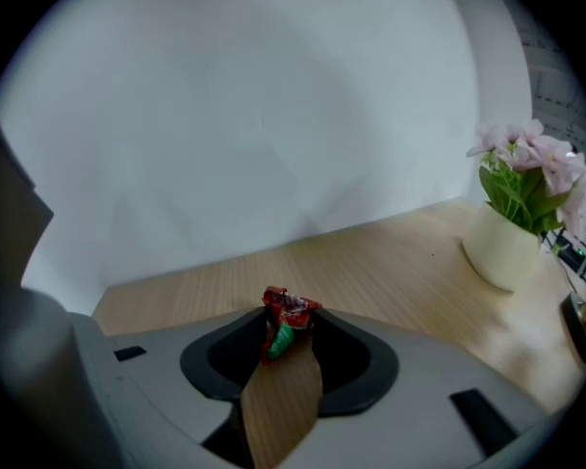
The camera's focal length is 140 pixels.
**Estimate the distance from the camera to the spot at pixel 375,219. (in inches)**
9.1 inches or so.

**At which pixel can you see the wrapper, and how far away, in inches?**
288,309, 3.9 inches

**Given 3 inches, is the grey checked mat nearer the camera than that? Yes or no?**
The camera can't see the grey checked mat from here.

